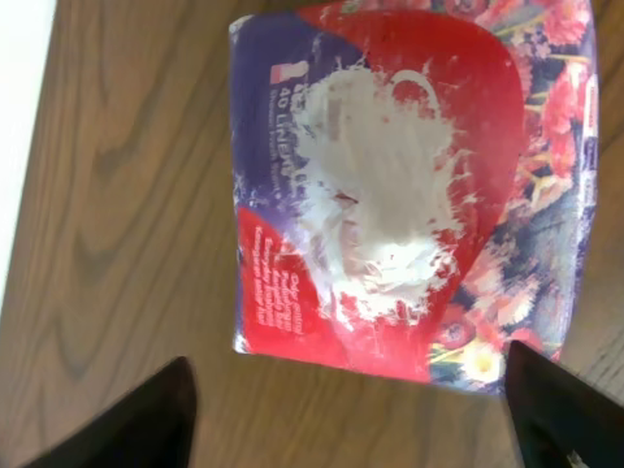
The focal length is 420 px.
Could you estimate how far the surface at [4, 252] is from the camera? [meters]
The surface at [4, 252] sits about 0.346 meters away.
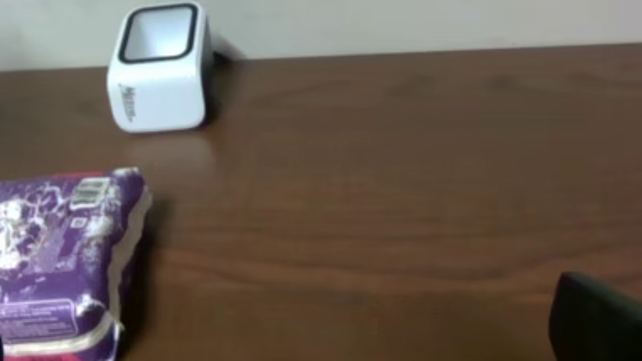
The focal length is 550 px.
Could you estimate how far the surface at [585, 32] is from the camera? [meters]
The surface at [585, 32] sits about 0.574 meters away.
